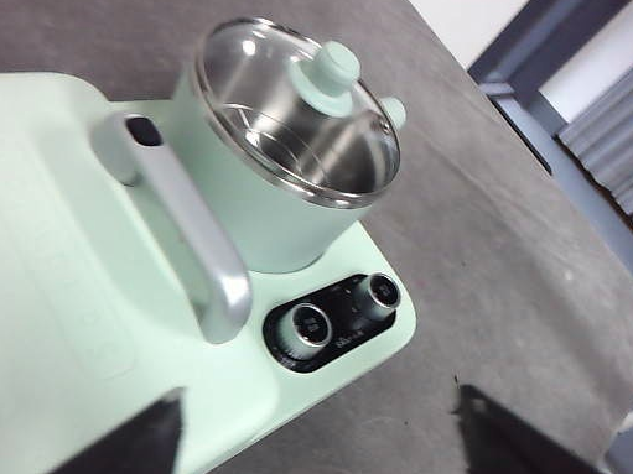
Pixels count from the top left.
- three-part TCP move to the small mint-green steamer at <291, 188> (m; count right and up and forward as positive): -0.02, +0.00, +0.22
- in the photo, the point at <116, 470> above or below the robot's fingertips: below
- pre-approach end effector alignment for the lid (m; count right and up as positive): -0.02, +0.05
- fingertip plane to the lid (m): 0.27
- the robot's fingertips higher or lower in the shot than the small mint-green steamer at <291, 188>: lower
